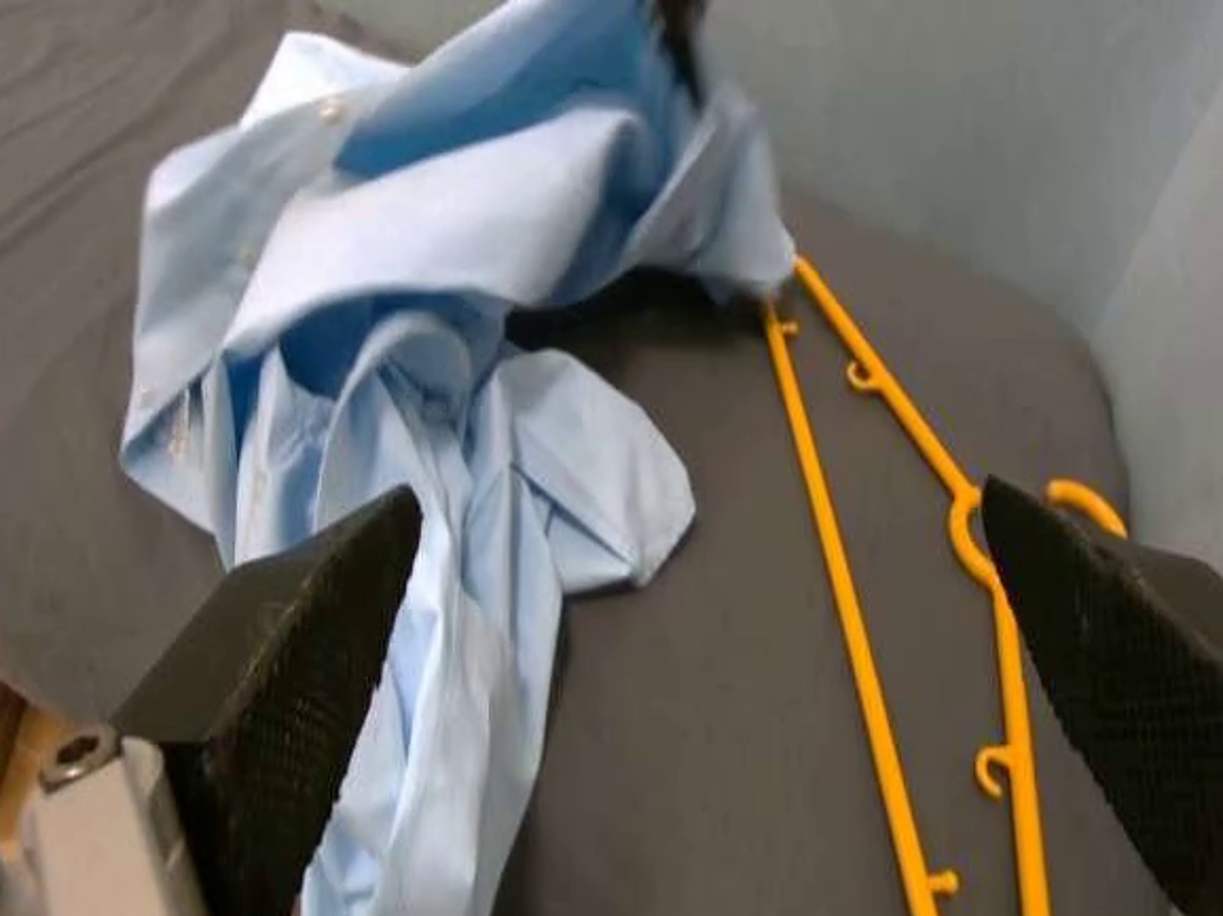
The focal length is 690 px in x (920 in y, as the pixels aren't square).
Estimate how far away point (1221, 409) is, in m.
0.402
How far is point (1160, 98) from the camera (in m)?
0.536
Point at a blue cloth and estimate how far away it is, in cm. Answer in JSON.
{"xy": [341, 244], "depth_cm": 32.4}
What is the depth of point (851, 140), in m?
0.645
